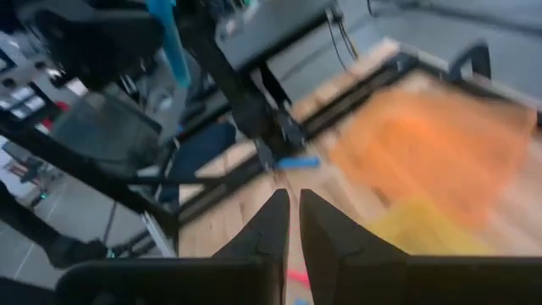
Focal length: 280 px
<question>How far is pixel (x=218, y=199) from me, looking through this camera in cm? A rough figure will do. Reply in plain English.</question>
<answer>I'd say 72 centimeters.</answer>
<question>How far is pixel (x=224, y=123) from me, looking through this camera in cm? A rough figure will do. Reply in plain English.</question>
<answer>I'd say 162 centimeters.</answer>
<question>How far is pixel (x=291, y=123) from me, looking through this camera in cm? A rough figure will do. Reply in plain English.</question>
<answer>I'd say 67 centimeters.</answer>
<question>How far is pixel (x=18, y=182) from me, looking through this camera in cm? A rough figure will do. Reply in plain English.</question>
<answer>I'd say 471 centimeters.</answer>
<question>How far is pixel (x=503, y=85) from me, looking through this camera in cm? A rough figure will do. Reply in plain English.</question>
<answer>I'd say 140 centimeters.</answer>
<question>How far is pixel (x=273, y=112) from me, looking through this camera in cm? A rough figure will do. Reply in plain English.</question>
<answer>I'd say 62 centimeters.</answer>
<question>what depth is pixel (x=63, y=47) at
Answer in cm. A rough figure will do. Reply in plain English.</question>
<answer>I'd say 17 centimeters.</answer>
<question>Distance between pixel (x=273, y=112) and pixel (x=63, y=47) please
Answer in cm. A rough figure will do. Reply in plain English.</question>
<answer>I get 47 centimeters.</answer>
